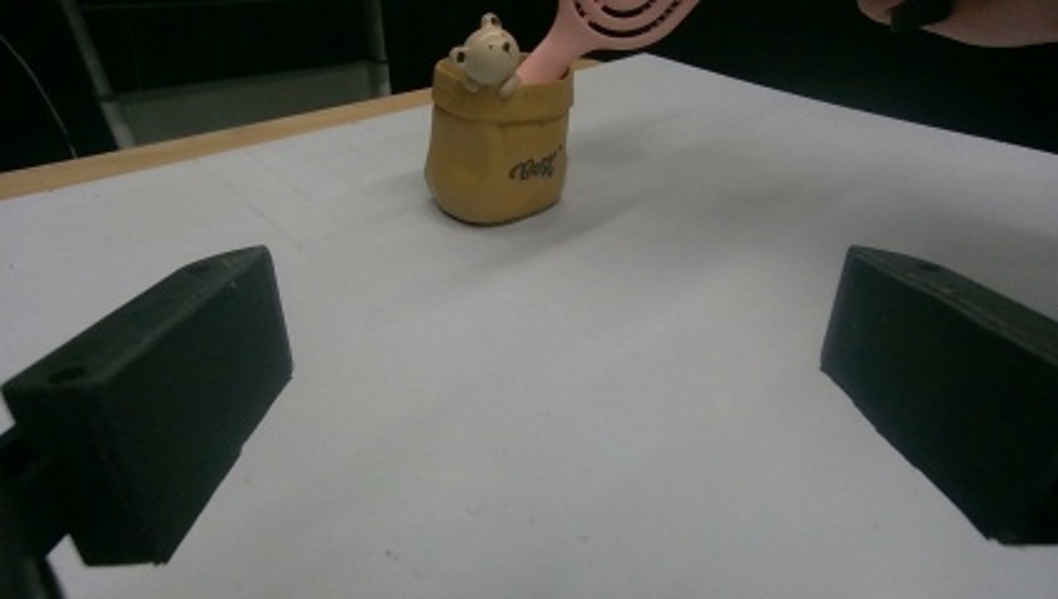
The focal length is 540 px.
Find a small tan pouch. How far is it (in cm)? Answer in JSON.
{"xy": [497, 158], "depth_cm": 28.6}
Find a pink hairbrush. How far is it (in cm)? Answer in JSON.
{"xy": [597, 23], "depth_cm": 28.5}
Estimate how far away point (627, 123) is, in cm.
47.1
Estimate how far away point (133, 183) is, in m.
0.332
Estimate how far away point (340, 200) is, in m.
0.327
